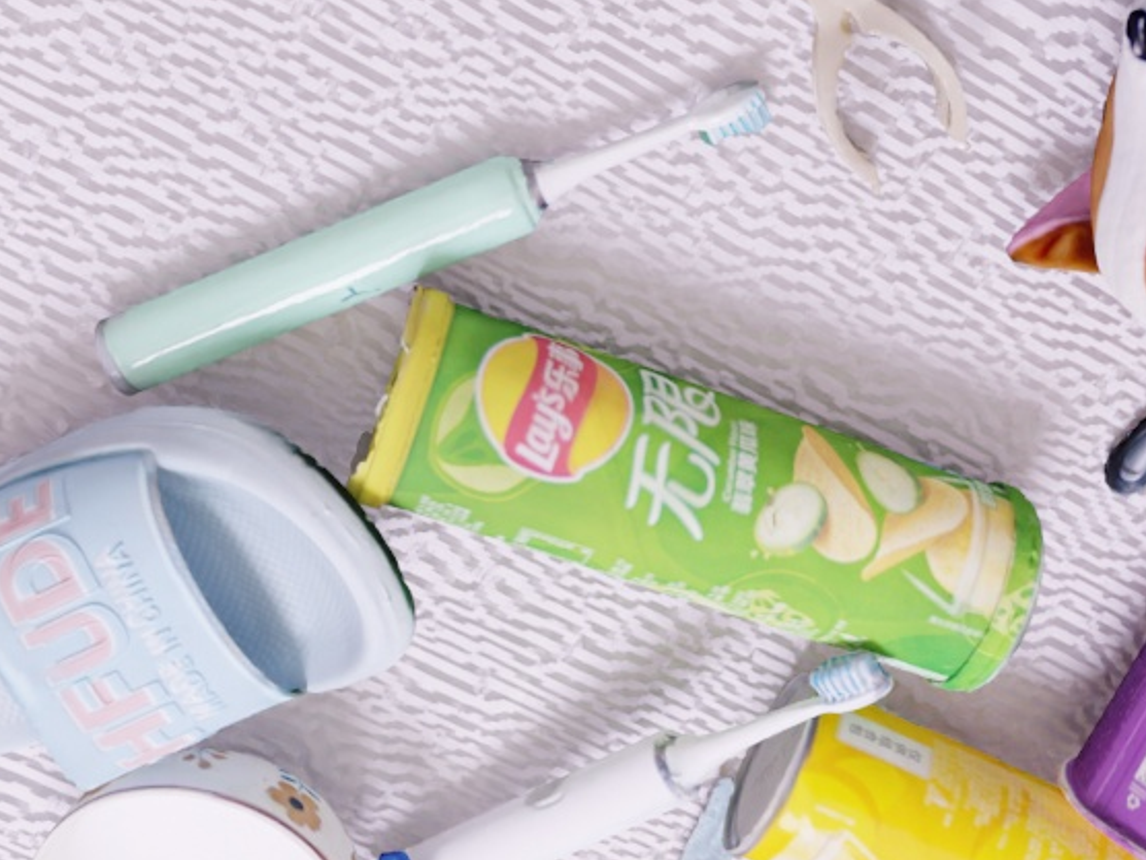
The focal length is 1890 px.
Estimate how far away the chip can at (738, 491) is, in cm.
60.8
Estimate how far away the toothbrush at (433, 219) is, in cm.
58.8
